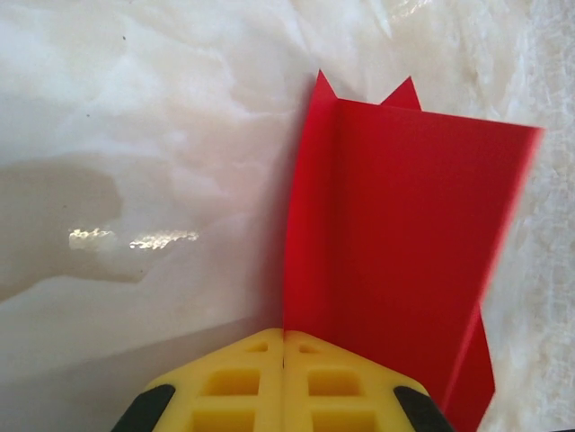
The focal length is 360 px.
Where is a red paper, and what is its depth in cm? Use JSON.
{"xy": [404, 193], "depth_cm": 10.0}
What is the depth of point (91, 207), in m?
0.07
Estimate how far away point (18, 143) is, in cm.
6.6
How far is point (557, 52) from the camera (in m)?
0.31
